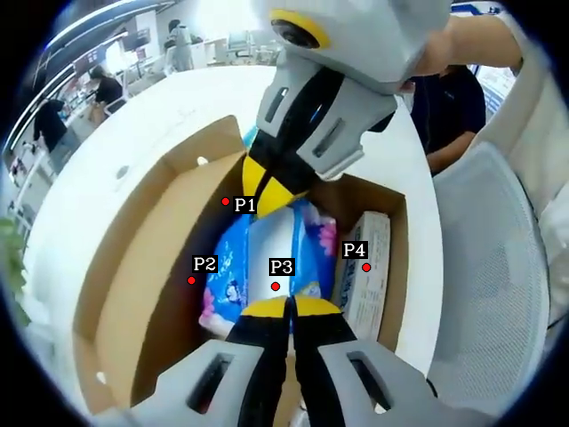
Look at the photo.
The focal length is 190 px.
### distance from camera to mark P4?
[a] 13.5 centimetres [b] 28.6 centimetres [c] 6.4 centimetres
a

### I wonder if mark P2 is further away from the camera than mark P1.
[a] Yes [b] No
b

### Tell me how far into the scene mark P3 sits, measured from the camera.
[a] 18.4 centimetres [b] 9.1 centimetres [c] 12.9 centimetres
c

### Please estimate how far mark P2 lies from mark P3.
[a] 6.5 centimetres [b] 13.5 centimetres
a

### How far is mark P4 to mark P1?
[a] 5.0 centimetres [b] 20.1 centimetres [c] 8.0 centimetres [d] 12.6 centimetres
d

